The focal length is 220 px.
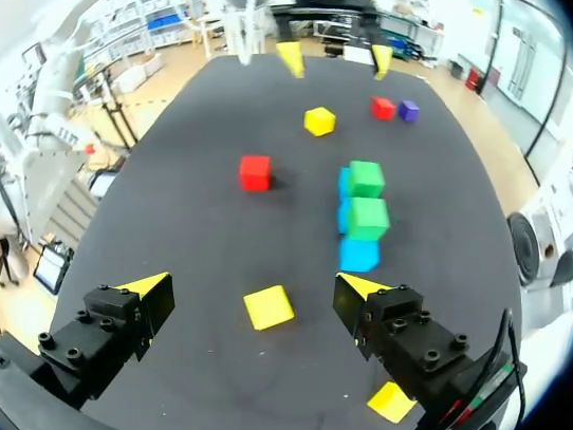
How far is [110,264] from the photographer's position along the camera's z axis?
203mm

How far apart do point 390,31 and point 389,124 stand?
4.036 m

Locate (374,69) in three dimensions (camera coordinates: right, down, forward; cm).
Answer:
(10.4, -15.8, 19.7)

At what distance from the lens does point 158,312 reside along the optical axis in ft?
0.272

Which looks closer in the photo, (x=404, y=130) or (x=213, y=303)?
(x=213, y=303)

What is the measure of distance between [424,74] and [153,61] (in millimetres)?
4119

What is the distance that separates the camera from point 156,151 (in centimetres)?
30.3

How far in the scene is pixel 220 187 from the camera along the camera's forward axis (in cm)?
27.0

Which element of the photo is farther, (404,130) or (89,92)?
(89,92)

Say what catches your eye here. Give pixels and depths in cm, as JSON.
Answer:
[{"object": "purple cube", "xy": [408, 110], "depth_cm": 35.0}, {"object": "red cube", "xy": [382, 108], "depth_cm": 34.3}]

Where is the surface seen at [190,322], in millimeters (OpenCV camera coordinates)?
(-88, 106, 183)

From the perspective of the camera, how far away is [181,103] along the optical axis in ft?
1.254

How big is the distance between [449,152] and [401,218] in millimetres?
220

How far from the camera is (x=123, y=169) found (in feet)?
0.925

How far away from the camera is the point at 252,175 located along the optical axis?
24.6cm

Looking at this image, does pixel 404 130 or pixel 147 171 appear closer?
pixel 147 171

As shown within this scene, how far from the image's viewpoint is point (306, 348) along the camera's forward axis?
0.178 metres

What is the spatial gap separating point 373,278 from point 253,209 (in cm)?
15.4
